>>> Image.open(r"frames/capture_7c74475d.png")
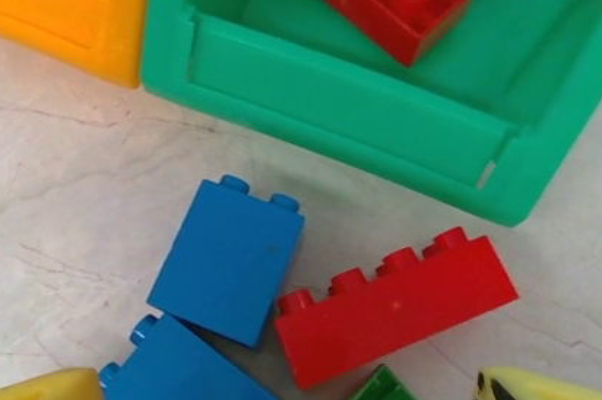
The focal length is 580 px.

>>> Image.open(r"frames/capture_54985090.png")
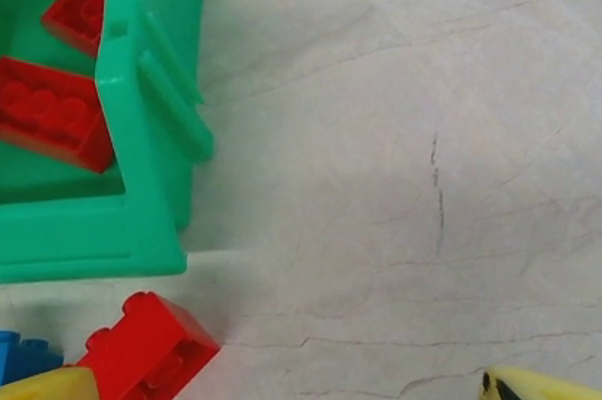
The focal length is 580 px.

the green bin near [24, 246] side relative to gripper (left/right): Left
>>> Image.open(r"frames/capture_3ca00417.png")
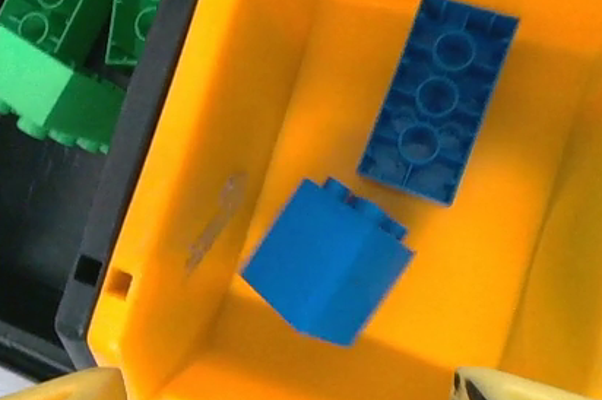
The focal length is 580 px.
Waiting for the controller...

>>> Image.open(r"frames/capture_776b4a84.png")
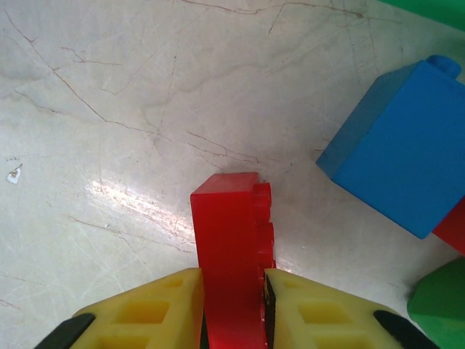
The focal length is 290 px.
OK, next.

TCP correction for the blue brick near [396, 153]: Right by 4.4 cm and up by 4.4 cm
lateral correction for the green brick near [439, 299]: Right
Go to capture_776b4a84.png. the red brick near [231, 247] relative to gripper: Left by 0.1 cm, up by 1.5 cm and back by 0.0 cm
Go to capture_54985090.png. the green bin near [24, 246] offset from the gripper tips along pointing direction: 9.1 cm
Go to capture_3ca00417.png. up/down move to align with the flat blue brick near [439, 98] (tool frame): Up by 1.5 cm
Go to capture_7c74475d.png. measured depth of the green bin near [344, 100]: 16.1 cm
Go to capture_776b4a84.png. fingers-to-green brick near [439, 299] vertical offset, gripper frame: Down by 1.2 cm
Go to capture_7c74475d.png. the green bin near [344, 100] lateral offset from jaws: Right by 1.7 cm
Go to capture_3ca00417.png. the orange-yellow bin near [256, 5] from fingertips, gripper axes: Left by 0.8 cm, up by 4.6 cm and forward by 9.4 cm
